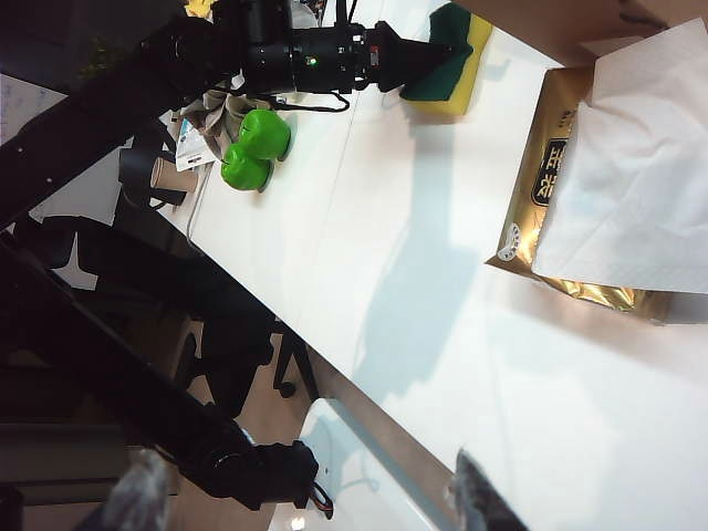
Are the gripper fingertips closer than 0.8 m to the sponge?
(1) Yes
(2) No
1
